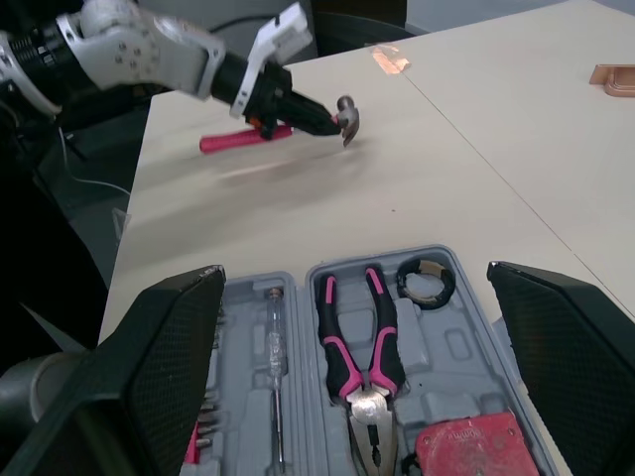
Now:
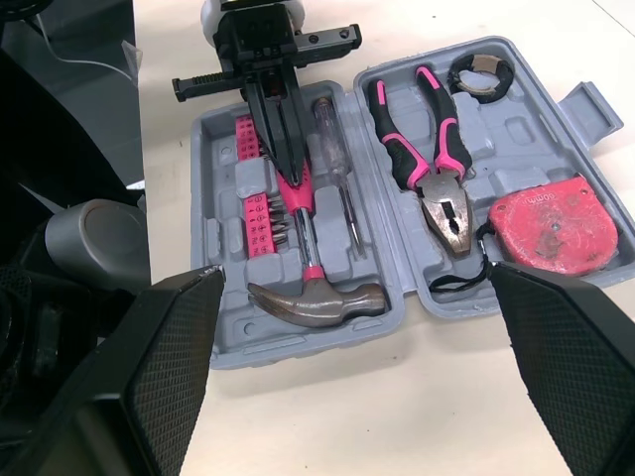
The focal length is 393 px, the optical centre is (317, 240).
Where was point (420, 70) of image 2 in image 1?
[368, 272]
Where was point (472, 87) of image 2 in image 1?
[415, 294]
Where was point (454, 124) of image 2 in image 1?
[392, 334]
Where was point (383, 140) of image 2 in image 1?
[323, 342]
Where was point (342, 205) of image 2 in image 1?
[272, 414]
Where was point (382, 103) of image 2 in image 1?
[328, 302]
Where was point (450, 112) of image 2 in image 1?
[390, 320]
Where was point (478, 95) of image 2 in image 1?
[420, 303]
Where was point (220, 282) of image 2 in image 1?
on the gripper
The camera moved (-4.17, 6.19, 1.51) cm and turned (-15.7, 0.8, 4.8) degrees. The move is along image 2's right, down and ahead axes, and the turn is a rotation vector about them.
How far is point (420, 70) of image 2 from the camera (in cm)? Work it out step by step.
Match in image 1: (368, 272)
Lens distortion: small
Without the rotation = (368, 272) rotated by (15.7, -0.8, -4.8) degrees = (361, 159)
Disparity in y = 159 - 70 = 89 px
Pixels from centre = 159 - 240 = -81 px
Depth = (focal length · move down - pixels from centre · move ahead) / disparity = (393 · 6.19 - (-81) · 1.51) / 89 = (2432.67 - (-122.31)) / 89 = 2554.98 / 89 = 28.7 cm
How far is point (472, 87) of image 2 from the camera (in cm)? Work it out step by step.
Match in image 1: (415, 294)
Lens distortion: small
Without the rotation = (415, 294) rotated by (15.7, -0.8, -4.8) degrees = (409, 178)
Disparity in y = 178 - 87 = 91 px
Pixels from centre = 178 - 240 = -62 px
Depth = (focal length · move down - pixels from centre · move ahead) / disparity = (393 · 6.19 - (-62) · 1.51) / 91 = (2432.67 - (-93.62)) / 91 = 2526.29 / 91 = 27.8 cm
